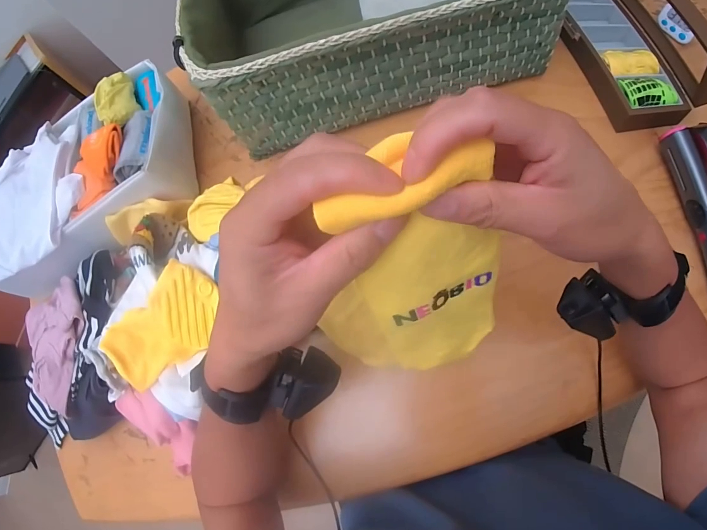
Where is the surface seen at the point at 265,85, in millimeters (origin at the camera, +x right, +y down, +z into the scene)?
(-87, -173, 341)

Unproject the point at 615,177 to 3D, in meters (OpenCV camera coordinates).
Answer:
(0.119, -0.043, 0.148)

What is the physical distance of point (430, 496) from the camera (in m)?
0.331

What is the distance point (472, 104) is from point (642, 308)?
0.634 ft

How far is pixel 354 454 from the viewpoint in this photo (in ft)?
1.264

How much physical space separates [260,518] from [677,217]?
58.3cm

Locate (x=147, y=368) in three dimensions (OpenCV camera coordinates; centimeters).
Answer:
(-21.3, 10.2, 34.8)

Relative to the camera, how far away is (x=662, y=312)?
0.662 feet

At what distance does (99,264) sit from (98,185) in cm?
10.3

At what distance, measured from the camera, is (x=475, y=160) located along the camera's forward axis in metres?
0.148

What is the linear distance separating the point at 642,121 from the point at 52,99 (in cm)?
136.2

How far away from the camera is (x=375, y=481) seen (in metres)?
0.381

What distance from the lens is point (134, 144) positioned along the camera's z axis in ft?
1.220

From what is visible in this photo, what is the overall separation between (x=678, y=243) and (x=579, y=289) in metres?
0.289

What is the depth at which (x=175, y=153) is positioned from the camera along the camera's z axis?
0.433 m

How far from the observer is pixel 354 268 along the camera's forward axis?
0.561 feet

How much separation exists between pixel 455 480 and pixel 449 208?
1.052 feet

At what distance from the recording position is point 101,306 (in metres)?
0.399
